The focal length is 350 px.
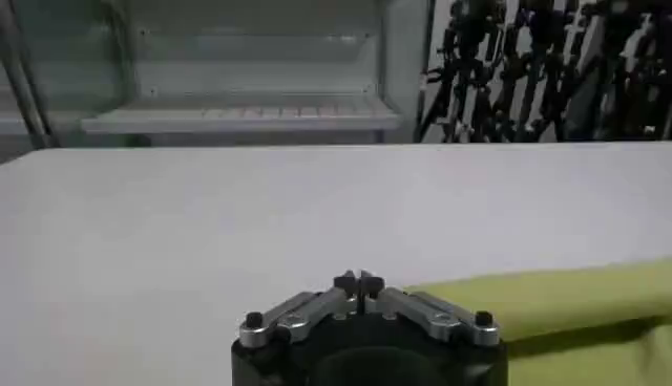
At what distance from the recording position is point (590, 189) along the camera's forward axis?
437 mm

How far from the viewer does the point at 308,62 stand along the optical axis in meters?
1.305

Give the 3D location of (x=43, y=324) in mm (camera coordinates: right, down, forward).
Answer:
(-192, 83, 225)

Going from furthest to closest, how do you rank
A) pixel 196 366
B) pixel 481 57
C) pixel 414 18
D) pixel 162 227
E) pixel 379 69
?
pixel 379 69
pixel 481 57
pixel 414 18
pixel 162 227
pixel 196 366

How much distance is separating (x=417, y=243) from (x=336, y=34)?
3.788 ft

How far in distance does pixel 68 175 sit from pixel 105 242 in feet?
0.669

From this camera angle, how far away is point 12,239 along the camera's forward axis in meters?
0.312

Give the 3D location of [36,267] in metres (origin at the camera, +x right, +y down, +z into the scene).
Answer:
(-0.243, 0.057, 0.278)

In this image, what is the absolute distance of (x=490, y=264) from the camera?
0.294 m

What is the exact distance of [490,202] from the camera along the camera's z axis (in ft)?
1.308

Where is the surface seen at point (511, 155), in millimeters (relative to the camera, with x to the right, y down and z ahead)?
(276, -66, 545)

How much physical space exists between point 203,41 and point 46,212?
1.059 m

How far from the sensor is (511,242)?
32.5 centimetres

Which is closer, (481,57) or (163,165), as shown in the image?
(163,165)

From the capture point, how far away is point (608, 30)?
1.182 metres

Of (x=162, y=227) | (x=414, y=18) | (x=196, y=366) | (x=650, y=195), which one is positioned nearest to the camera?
(x=196, y=366)

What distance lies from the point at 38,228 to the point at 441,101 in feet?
3.906

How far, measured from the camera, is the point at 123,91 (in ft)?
3.945

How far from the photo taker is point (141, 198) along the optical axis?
39.3 centimetres

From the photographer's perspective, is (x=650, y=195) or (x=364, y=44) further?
(x=364, y=44)

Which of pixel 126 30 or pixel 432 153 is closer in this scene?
pixel 432 153

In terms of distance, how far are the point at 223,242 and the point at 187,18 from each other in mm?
1179

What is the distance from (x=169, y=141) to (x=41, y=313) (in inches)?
48.22
